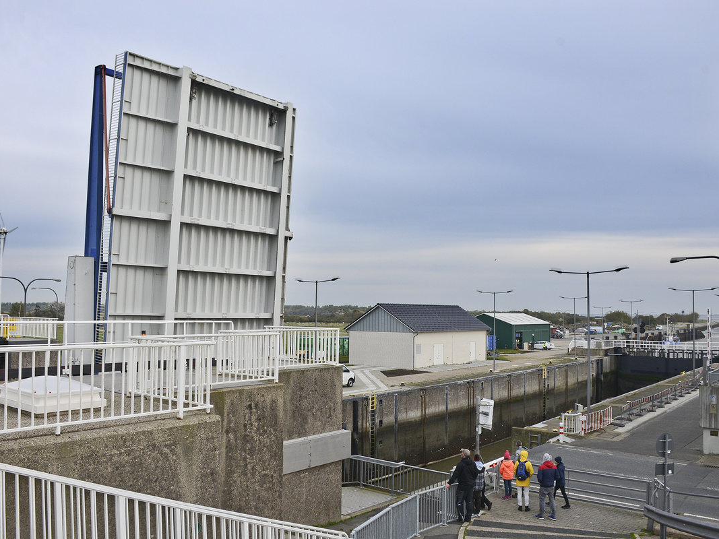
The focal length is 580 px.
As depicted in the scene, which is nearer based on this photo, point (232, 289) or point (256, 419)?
point (256, 419)

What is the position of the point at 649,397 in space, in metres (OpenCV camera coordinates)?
(16.35, 7.21, 32.41)

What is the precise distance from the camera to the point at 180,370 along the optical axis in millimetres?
7546

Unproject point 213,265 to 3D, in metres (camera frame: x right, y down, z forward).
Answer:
(-3.79, -0.10, 15.21)

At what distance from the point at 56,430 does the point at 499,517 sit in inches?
390

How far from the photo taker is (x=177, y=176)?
14.0m

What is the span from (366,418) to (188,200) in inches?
598

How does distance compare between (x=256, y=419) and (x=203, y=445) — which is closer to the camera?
(x=203, y=445)

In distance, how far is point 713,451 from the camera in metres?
19.2

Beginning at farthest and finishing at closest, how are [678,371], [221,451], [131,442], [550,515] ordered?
1. [678,371]
2. [550,515]
3. [221,451]
4. [131,442]

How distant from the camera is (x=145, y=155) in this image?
13812 millimetres

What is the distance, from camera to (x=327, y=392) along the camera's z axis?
42.8 feet

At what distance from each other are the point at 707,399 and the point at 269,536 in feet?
58.7

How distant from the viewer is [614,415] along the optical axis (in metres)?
27.3

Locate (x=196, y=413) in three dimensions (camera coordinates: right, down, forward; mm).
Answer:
(-2170, 1917, 7766)

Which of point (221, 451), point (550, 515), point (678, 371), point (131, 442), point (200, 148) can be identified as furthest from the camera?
point (678, 371)

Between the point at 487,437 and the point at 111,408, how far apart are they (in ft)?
99.2

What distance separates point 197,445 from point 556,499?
1034 cm

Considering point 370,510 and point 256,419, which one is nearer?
point 256,419

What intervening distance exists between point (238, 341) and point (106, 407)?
3251mm

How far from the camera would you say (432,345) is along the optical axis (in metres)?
46.1

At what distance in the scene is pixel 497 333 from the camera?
230ft

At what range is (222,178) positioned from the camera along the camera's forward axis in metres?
15.1
